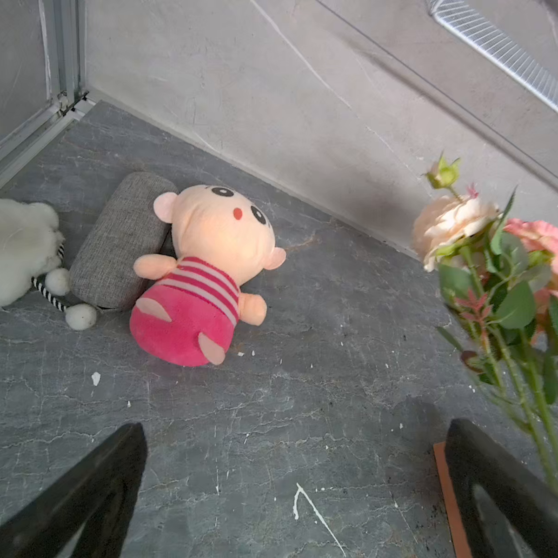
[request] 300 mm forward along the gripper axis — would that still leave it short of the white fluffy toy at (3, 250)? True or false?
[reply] false
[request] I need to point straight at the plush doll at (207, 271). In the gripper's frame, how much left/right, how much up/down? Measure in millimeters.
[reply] 81 mm to the left, then 45 mm down
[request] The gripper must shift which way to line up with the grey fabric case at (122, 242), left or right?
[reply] left
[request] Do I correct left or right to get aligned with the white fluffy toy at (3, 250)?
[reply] left
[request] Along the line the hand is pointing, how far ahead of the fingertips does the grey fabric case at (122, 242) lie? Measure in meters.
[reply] 0.216 m
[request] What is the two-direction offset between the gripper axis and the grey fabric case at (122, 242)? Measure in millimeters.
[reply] 167 mm to the left, then 28 mm down
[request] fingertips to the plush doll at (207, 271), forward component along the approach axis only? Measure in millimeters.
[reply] 192 mm
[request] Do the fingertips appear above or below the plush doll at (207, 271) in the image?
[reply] below
